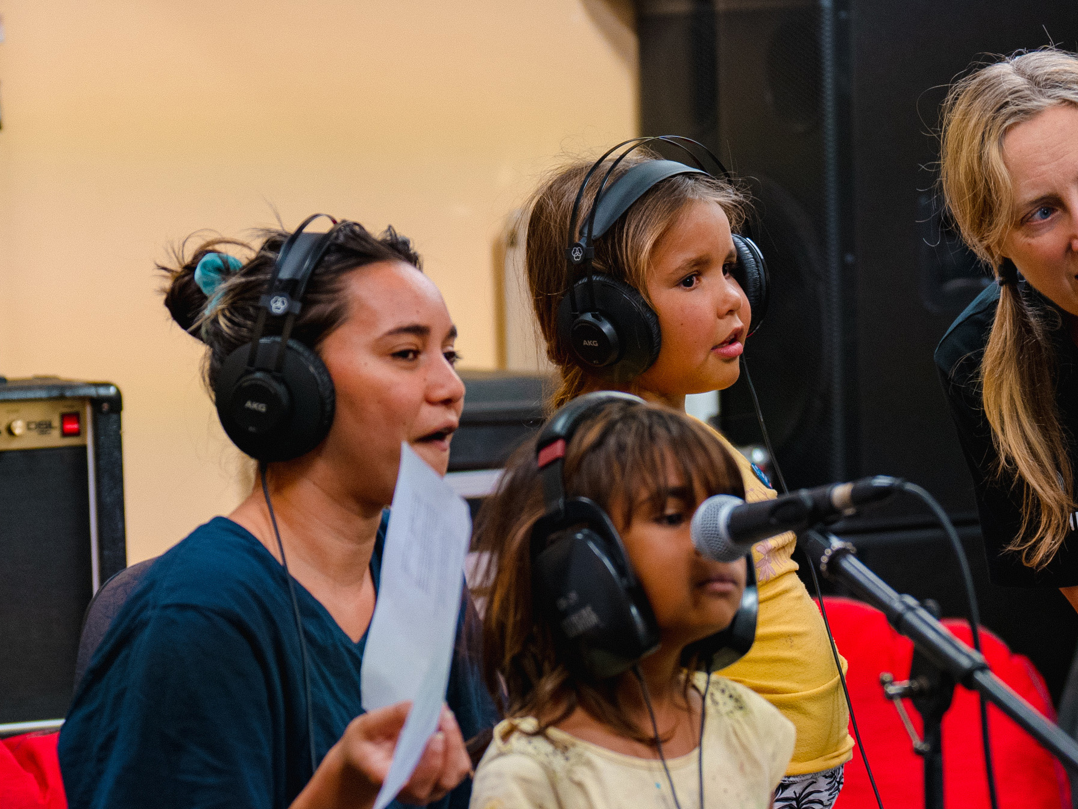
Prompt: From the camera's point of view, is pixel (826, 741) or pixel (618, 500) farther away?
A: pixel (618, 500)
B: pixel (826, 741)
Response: B

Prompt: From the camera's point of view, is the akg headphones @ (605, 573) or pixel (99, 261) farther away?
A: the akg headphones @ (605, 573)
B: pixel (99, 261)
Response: B

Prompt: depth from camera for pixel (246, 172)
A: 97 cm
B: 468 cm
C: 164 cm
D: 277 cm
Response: B

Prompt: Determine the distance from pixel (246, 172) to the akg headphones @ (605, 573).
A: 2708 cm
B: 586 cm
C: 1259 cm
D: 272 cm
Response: D

